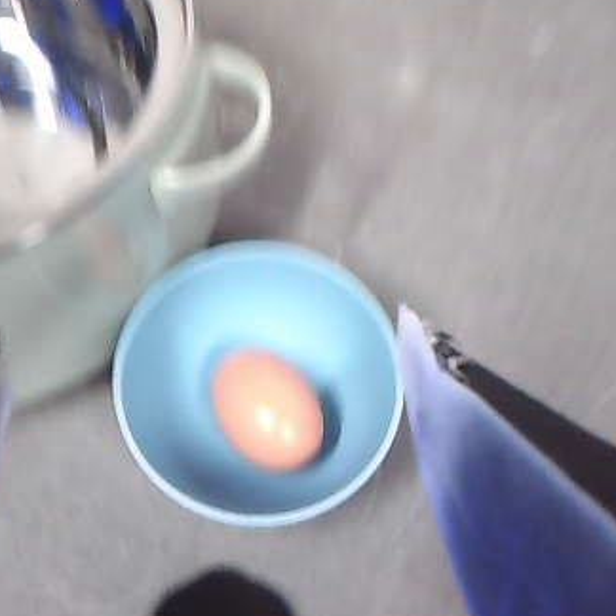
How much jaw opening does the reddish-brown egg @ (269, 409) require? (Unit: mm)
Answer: 57 millimetres
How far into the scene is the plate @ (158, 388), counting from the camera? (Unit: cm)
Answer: 37.9 centimetres
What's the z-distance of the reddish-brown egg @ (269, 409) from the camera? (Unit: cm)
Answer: 36.3 centimetres
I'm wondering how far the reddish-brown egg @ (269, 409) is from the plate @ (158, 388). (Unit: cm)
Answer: 5.1 centimetres
